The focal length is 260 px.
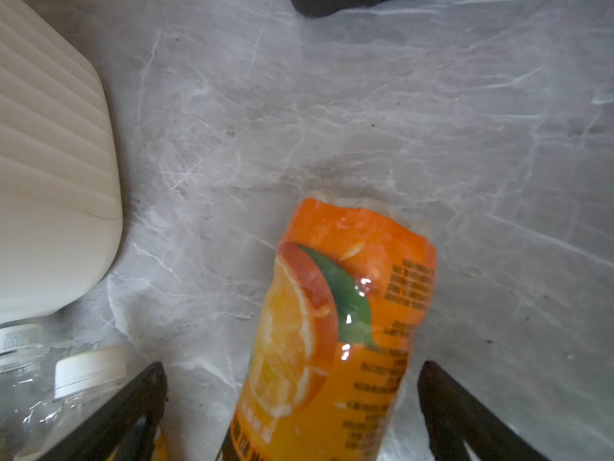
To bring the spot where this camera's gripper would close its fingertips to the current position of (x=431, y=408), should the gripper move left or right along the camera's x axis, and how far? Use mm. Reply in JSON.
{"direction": "right", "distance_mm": 48}

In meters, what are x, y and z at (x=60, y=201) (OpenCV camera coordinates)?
(-0.134, -0.015, 0.129)

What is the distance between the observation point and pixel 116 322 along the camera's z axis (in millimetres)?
166

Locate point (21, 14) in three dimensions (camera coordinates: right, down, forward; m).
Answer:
(-0.174, -0.122, 0.143)

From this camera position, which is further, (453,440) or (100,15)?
(100,15)

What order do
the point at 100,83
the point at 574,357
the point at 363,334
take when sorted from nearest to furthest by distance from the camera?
the point at 363,334
the point at 574,357
the point at 100,83

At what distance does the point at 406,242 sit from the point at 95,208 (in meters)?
0.17

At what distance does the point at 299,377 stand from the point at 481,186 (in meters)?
0.12

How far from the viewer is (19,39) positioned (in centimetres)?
13.4

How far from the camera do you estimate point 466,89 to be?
14.6 centimetres

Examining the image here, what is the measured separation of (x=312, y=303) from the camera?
8.4cm

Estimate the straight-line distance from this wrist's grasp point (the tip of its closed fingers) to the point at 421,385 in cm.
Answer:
4.7

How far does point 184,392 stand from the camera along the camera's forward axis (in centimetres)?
15.0

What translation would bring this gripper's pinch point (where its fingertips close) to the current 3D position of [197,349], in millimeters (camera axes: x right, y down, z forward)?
(-60, 17, 57)

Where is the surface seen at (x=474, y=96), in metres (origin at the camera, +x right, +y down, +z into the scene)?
(0.089, -0.067, 0.145)

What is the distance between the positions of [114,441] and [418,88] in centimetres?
19.3

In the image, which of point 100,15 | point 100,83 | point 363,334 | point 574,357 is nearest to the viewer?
point 363,334

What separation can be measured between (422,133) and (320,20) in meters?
0.10

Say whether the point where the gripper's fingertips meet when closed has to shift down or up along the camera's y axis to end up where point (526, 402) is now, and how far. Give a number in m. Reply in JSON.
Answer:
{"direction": "down", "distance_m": 0.019}

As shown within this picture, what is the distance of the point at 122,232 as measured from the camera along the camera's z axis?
177mm

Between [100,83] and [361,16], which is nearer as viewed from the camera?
[361,16]

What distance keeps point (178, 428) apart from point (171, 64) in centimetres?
23.6

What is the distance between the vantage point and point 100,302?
0.563 ft

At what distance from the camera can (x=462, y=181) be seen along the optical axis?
0.457ft

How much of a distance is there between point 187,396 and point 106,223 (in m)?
0.11

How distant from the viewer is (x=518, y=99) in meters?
0.14

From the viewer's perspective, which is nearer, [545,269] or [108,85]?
[545,269]
